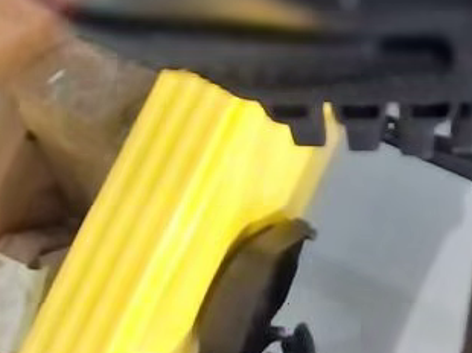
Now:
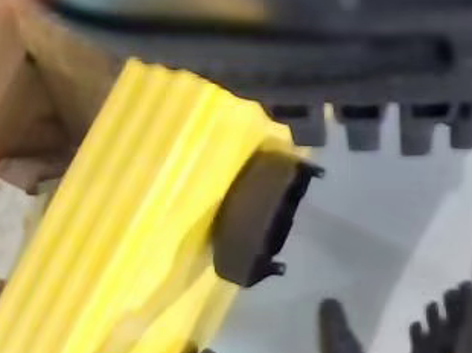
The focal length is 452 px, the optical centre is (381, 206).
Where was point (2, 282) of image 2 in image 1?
out of view
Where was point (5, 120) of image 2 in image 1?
[7, 198]
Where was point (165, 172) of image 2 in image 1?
[162, 248]
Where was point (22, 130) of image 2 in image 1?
[24, 205]
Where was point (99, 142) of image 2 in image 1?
[97, 223]
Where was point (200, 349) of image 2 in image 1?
out of view
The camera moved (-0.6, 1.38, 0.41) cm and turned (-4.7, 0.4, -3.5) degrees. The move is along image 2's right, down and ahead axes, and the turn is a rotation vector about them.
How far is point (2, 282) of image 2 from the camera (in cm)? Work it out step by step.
Match in image 1: out of view, so can't triangulate
Depth by eye ≈ 40.4 cm
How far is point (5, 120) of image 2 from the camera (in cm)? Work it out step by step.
Match in image 1: (7, 198)
Lens distortion: small
Corrected for the turn = (7, 198) rotated by (4.7, -0.4, 3.5) degrees = (1, 137)
Disparity in y = 137 − 120 = 17 px
Pixels from centre = 137 − 206 = -69 px
Depth = (focal length × move down − pixels from centre × move ahead) / disparity = (452 × 1.38 − (-69) × 0.41) / 17 = (623.76 − (-28.29)) / 17 = 652.05 / 17 = 38.4 cm
